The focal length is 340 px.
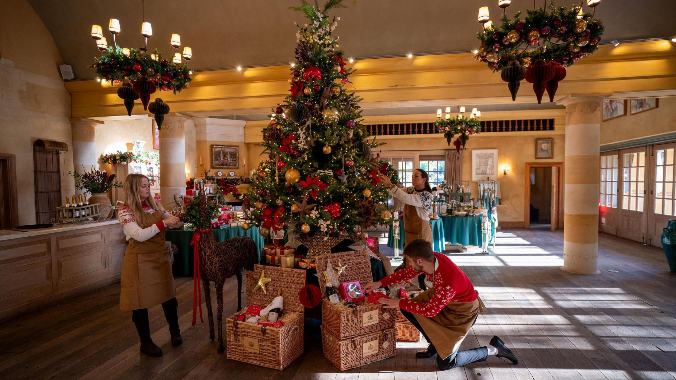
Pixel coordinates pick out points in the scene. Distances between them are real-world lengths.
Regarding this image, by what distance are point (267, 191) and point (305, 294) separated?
1.10 m

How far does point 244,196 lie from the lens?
3.57 m

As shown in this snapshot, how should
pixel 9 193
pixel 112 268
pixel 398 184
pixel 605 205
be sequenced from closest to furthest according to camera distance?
pixel 398 184 < pixel 112 268 < pixel 9 193 < pixel 605 205

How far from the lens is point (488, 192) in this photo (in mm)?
11031

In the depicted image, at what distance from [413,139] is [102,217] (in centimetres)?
913

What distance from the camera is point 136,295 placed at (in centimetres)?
288

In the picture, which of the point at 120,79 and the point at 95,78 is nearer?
the point at 120,79

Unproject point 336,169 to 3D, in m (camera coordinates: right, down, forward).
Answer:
(-0.02, -0.21, 3.32)

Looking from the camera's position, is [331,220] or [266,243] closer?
[331,220]

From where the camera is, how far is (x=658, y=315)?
3871 millimetres

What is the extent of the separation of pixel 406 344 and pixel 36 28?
9321mm

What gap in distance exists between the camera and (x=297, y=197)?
129 inches

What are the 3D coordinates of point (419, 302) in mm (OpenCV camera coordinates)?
(686, 948, 2828)

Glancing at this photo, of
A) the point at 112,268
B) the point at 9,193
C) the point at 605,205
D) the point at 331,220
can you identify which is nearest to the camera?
the point at 331,220

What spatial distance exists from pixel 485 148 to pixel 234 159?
334 inches

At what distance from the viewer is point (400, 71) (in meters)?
6.20

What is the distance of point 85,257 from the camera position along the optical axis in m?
4.78

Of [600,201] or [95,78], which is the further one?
[600,201]

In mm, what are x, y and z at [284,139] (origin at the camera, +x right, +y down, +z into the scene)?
(-537, -506, 3369)

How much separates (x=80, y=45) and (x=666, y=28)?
10.9m

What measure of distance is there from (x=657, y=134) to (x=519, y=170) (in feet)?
12.8

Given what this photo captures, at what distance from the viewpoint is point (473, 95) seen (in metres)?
6.01

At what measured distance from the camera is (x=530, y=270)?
5891mm
